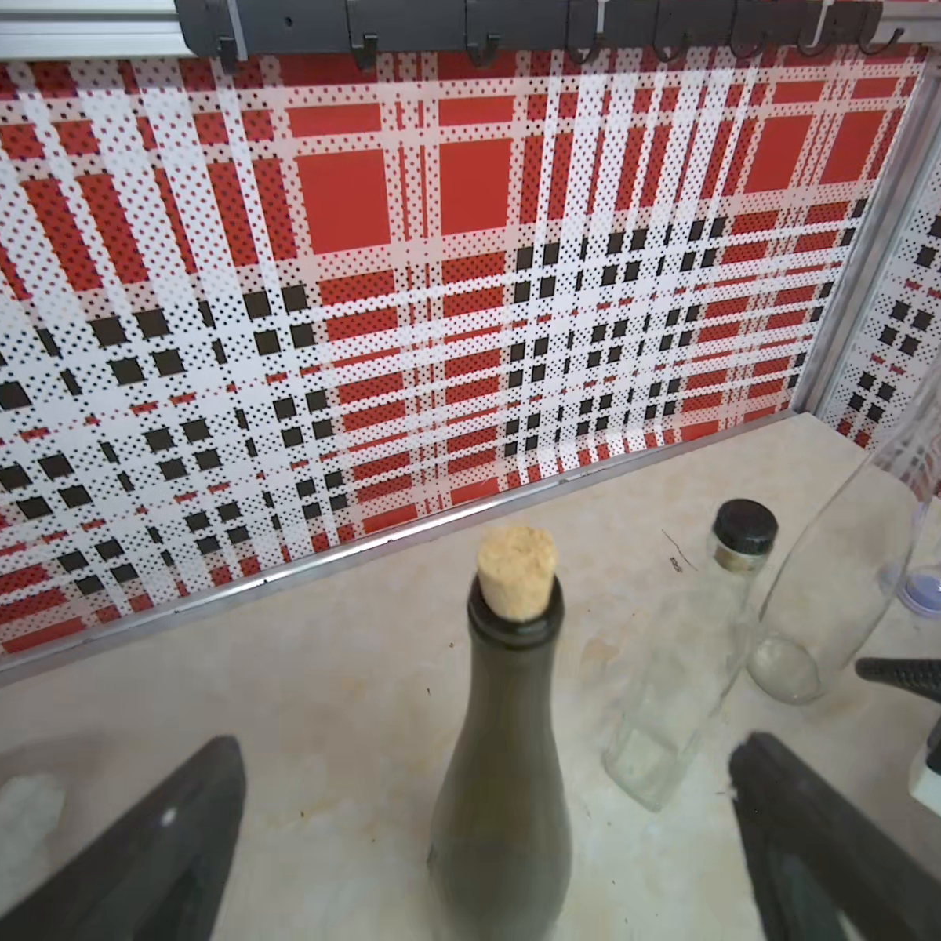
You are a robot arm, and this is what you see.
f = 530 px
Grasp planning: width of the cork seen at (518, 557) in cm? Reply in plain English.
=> About 2.1cm across.
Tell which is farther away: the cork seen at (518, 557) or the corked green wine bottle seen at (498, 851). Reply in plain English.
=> It would be the corked green wine bottle.
